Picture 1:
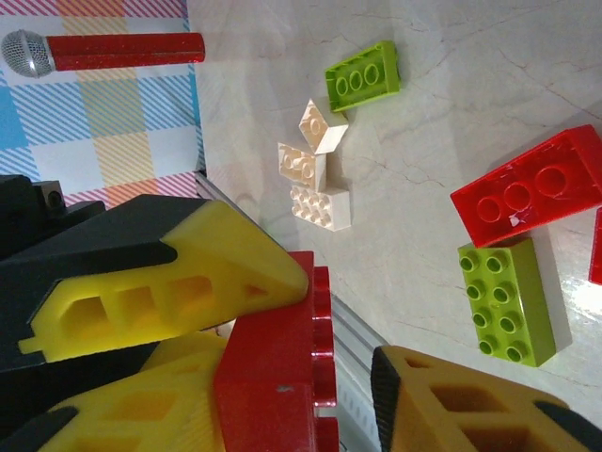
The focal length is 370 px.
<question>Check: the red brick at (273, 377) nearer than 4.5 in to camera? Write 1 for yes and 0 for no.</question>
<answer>1</answer>
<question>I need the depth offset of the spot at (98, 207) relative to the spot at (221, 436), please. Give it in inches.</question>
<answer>2.2</answer>
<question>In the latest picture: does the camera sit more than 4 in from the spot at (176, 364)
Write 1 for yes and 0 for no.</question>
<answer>0</answer>
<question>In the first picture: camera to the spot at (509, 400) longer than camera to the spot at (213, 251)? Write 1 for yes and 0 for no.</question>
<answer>0</answer>
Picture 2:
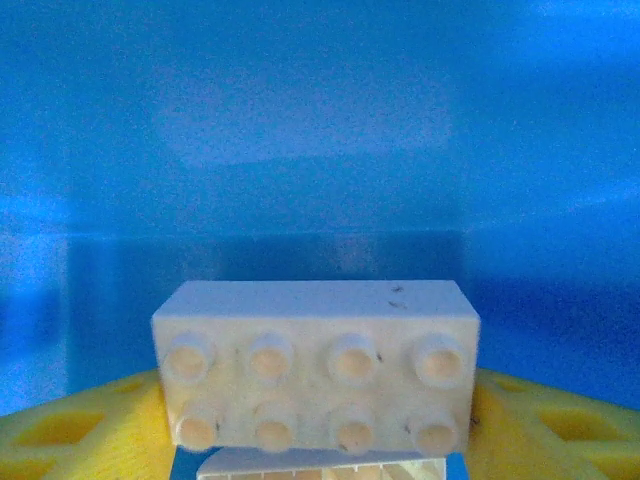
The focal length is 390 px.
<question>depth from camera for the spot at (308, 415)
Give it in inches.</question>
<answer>3.2</answer>
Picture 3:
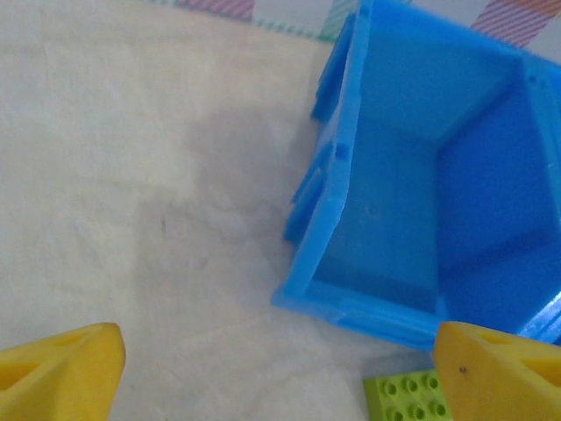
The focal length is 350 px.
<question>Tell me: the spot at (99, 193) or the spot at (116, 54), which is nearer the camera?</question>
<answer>spot at (99, 193)</answer>
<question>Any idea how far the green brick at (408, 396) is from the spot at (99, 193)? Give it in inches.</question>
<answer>10.1</answer>
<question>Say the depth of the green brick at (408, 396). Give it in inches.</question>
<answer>8.7</answer>
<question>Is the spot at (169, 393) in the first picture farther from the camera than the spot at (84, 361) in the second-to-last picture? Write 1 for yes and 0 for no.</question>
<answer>0</answer>
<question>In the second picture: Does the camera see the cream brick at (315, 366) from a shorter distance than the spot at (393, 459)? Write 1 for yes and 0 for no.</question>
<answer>1</answer>
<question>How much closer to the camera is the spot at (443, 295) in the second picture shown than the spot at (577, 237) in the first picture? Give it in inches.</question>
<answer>3.4</answer>
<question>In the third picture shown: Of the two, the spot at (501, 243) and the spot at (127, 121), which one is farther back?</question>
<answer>spot at (127, 121)</answer>
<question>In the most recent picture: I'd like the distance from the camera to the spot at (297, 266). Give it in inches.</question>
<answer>7.6</answer>
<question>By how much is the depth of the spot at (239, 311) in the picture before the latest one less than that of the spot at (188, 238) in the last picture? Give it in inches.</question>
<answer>7.0</answer>
